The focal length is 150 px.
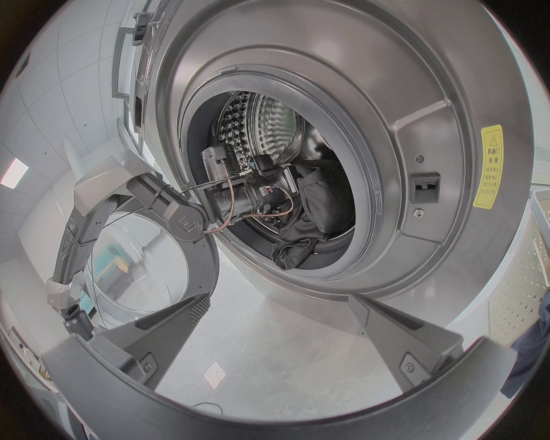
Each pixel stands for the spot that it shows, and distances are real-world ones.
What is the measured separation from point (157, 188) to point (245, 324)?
602mm

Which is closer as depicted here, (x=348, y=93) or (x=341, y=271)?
(x=348, y=93)

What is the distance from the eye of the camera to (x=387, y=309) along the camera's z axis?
62 millimetres

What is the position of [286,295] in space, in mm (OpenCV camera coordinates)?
(31, 216, 390)

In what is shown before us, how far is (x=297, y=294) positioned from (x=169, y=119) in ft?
1.431

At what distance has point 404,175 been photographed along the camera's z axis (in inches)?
3.15

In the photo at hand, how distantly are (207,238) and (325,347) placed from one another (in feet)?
1.539

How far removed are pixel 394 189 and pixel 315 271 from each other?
0.173 metres

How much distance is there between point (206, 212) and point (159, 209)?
2.73 inches

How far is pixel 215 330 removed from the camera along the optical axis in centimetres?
55.3

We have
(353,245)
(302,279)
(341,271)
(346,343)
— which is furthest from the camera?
(346,343)

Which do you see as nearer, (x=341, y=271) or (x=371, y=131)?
(x=371, y=131)

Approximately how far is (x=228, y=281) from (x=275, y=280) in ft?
1.851

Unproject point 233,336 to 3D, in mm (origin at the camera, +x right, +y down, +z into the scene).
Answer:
(-176, 489, 500)

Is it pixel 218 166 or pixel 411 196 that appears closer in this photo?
pixel 411 196

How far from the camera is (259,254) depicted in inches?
12.54

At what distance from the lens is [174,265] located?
1.036 ft

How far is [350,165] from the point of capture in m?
0.097

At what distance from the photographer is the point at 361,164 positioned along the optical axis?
3.63 inches

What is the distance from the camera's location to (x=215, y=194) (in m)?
0.192

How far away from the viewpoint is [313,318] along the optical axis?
0.429 m

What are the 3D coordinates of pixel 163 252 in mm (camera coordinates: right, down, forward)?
(-265, 81, 295)

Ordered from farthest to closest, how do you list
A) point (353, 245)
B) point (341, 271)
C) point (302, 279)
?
point (302, 279) → point (341, 271) → point (353, 245)
